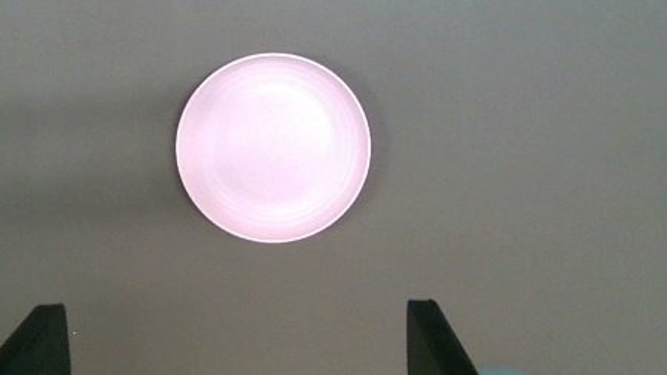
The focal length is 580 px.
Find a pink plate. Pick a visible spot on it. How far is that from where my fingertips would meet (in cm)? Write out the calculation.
Where the fingertips would meet: at (238, 313), depth ≈ 16.4 cm
Pink plate: at (274, 145), depth ≈ 59.9 cm
Forward = object depth - fingertip depth = 59.9 - 16.4 = 43.5 cm
Right of the fingertips ≈ 0.9 cm
Down from the fingertips ≈ -1.7 cm
Total distance = sqrt(forward^2 + right^2 + down^2) = sqrt(43.5^2 + 0.9^2 + (-1.7)^2) = 43.5 cm
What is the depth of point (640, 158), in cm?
60.8
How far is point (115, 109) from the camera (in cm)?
60.4
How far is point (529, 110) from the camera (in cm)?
60.1
